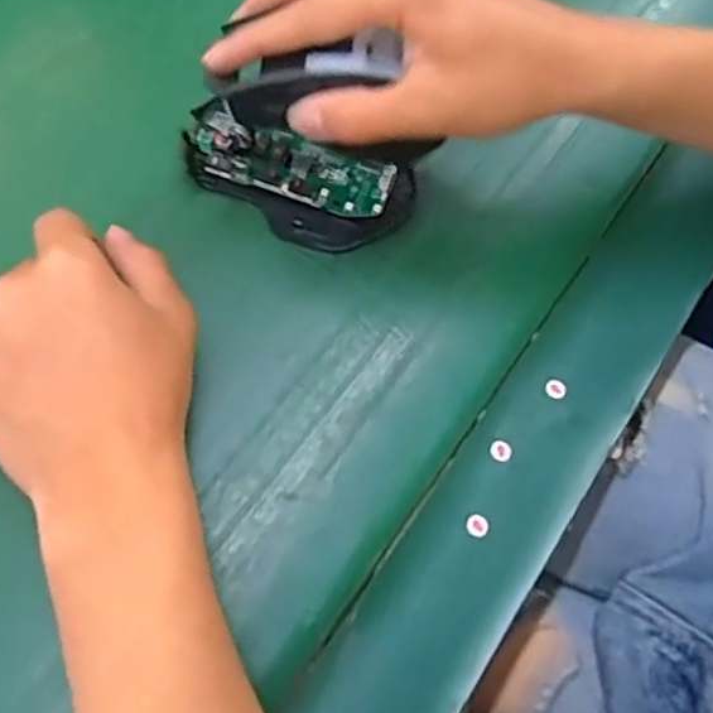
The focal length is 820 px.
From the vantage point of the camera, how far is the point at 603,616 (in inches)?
19.59

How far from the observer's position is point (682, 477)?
473 millimetres

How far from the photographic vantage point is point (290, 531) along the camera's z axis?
33.9 centimetres

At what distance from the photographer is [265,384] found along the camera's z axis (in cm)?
36.1

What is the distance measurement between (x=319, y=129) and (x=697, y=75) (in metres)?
0.152

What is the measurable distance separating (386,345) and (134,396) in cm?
12.6

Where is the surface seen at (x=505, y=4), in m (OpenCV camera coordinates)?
(0.057, -0.136, 0.298)

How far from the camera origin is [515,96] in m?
0.307

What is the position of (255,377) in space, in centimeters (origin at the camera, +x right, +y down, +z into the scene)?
(-4.5, 0.6, 36.2)

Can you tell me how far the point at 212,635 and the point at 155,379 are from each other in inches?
3.33

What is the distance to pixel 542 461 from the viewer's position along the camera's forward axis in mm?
359

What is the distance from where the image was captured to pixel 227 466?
34.6cm

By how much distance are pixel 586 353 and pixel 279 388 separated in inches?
5.53

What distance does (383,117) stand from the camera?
0.311 meters

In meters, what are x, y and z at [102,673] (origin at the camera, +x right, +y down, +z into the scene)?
(-0.078, 0.092, 0.265)

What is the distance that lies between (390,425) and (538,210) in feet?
0.454

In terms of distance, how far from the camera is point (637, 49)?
1.021ft
